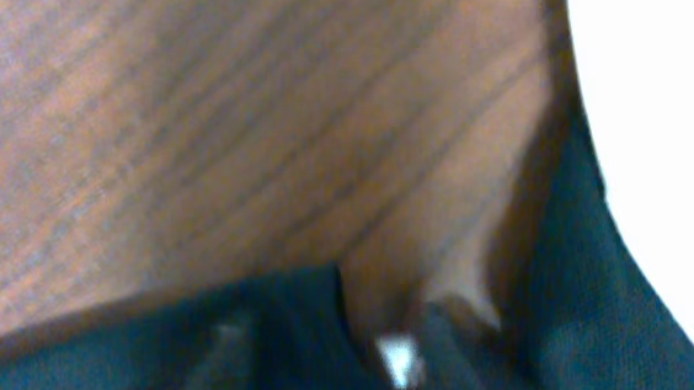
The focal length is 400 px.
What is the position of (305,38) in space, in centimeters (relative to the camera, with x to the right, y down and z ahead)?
(-1.0, -3.8, 9.7)

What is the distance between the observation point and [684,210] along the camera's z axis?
0.322 feet

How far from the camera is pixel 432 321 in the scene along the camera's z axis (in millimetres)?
104

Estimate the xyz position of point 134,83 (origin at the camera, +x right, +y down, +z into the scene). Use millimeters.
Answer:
(-53, -28, 97)

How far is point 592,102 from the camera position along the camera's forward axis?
0.311 feet

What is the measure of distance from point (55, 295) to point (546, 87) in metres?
0.14

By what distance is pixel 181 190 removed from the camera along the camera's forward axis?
0.327ft

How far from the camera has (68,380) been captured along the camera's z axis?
10.1cm

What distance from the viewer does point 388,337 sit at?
0.10 metres

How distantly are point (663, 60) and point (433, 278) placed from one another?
75 millimetres

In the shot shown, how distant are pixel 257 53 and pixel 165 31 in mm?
23

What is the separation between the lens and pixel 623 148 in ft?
0.32

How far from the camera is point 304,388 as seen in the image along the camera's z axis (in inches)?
4.13

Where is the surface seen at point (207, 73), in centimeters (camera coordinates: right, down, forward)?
(-3.5, -3.0, 9.7)

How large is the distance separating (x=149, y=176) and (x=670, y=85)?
0.421 ft

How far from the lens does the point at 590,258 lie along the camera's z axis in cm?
8.0

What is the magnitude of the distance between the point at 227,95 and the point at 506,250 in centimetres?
8.0

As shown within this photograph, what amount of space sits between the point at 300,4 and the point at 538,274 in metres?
0.08
